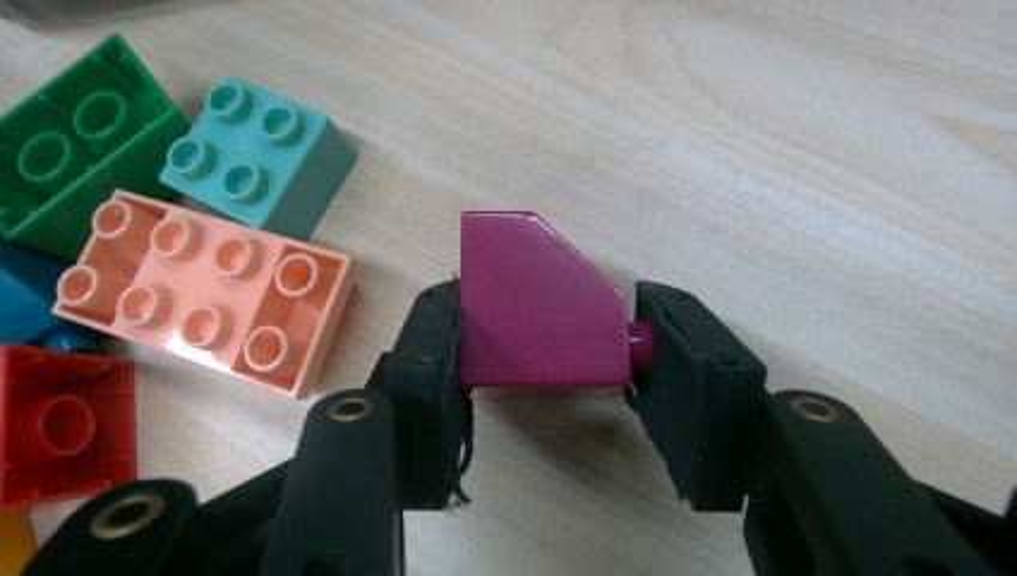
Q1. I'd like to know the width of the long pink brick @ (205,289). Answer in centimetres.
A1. 3.1

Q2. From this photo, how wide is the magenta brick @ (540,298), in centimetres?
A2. 2.8

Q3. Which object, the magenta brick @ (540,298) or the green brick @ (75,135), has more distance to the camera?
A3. green brick

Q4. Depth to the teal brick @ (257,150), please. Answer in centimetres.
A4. 12.2

